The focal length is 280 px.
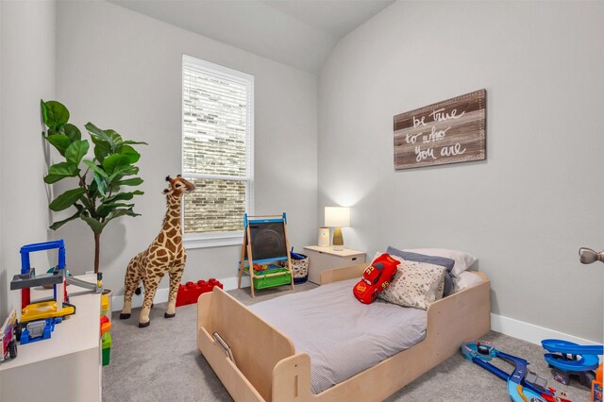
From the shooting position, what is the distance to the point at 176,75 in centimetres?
316

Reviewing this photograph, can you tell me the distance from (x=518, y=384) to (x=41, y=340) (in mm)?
2188

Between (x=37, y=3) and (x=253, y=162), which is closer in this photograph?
(x=37, y=3)

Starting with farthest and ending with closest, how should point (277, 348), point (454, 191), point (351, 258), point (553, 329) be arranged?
point (351, 258)
point (454, 191)
point (553, 329)
point (277, 348)

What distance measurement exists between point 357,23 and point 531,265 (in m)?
3.23

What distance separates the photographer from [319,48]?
3.94 m

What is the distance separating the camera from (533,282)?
2172 millimetres

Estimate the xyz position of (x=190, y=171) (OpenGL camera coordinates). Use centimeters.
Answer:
(-129, 34, -328)

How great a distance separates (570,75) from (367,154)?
1.86 meters

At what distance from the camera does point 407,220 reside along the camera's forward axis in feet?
9.93

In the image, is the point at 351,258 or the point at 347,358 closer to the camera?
the point at 347,358

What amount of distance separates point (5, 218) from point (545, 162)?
10.5ft

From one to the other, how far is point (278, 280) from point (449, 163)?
2214mm

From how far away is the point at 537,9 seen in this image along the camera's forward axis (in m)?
2.15

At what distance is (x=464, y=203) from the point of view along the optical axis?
8.42ft

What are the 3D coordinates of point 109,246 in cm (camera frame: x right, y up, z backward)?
(-188, -45, -277)

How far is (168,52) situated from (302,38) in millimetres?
1677

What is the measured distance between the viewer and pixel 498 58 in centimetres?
235

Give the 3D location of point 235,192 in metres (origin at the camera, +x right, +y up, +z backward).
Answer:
(-0.85, 0.10, -3.63)

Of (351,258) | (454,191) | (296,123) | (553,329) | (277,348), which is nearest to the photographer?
(277,348)

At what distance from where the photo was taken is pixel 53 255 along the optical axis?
231 centimetres

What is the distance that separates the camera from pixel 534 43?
217cm

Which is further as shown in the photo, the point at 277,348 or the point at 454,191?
the point at 454,191
